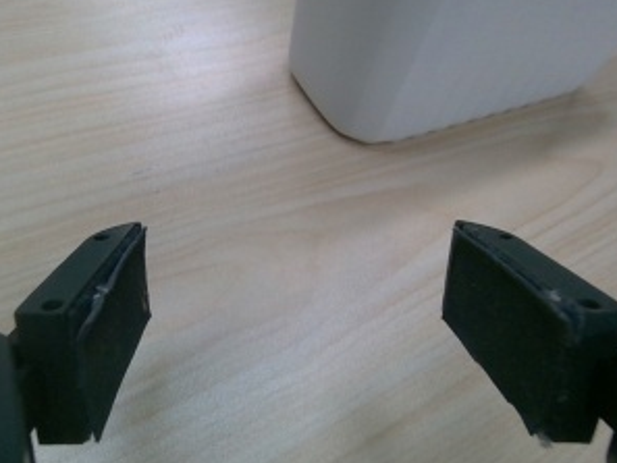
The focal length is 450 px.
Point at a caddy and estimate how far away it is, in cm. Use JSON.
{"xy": [445, 44], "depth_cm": 14.3}
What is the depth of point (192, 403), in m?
0.120
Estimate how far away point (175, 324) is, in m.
0.132
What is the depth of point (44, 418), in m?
0.069
